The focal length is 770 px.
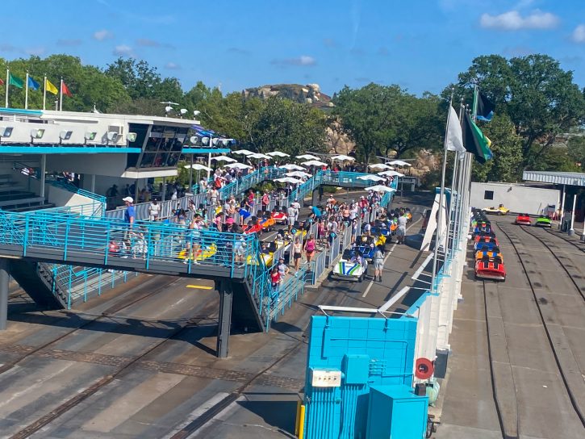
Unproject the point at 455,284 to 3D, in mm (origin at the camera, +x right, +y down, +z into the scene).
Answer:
(5578, 2223, 26484)

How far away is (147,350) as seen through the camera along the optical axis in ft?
70.2

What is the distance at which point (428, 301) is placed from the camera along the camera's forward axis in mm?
18109

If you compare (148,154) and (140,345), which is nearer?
(140,345)

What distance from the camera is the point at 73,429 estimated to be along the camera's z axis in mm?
15562

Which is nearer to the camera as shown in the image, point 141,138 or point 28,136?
point 28,136

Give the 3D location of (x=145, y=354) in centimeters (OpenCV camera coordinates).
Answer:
(-399, 367, 2103)

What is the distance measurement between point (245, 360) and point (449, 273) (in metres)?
6.52

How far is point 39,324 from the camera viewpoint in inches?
913

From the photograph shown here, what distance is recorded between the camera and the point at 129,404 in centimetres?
1717

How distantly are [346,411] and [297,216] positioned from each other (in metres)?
28.0

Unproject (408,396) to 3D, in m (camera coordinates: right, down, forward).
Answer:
(2.21, 3.37, 14.74)

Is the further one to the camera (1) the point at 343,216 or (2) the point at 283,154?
(2) the point at 283,154

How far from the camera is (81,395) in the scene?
17.5 m

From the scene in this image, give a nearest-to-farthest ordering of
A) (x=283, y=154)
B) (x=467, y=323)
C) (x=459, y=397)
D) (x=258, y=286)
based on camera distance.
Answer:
(x=459, y=397) < (x=258, y=286) < (x=467, y=323) < (x=283, y=154)

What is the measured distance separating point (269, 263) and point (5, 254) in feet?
32.7

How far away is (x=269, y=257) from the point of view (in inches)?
1143

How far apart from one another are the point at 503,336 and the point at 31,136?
66.8 ft

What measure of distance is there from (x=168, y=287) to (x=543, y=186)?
51.4 metres

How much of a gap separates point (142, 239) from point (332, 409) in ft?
29.8

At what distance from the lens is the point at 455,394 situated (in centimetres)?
1953

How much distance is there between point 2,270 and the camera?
72.4ft

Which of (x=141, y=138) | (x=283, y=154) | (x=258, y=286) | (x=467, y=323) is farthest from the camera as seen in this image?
(x=283, y=154)
